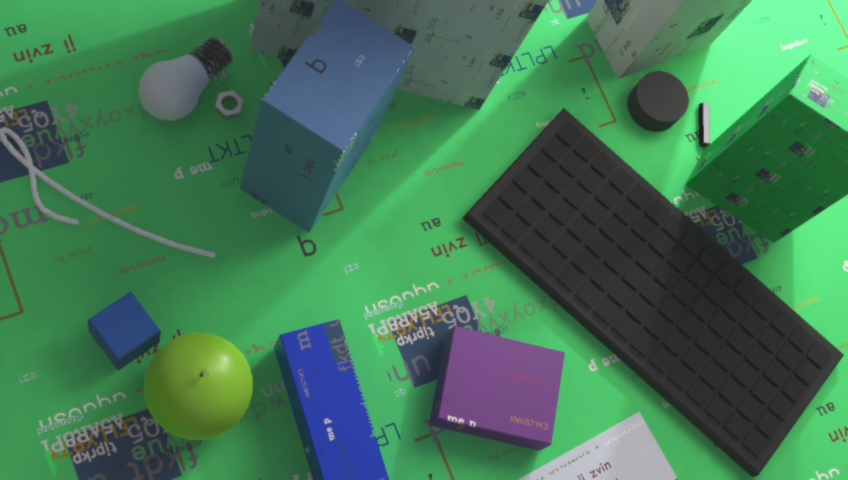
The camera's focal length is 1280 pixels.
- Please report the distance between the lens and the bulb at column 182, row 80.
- Approximately 94.2 centimeters.
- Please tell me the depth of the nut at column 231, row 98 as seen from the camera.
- Approximately 98.6 centimeters.
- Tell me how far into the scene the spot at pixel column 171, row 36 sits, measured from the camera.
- Approximately 99.7 centimeters.
